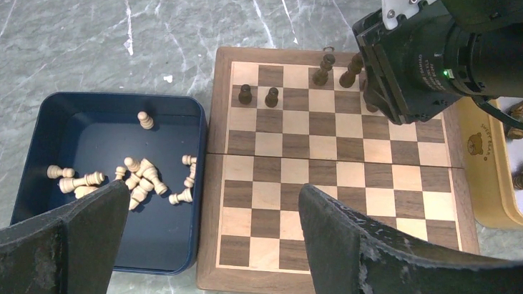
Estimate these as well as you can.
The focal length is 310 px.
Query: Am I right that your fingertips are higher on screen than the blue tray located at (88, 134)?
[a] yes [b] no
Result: b
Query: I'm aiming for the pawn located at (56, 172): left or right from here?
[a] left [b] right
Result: a
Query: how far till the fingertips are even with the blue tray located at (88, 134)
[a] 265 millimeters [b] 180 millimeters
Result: b
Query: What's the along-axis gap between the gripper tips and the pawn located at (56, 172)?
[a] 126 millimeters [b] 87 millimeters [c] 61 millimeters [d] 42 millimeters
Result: a
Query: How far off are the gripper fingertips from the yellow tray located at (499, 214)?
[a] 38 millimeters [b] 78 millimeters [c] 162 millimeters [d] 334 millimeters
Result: d
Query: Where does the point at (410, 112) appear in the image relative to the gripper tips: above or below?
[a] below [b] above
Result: b
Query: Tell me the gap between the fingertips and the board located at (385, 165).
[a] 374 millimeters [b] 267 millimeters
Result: b
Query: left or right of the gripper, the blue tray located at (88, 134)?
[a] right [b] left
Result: b
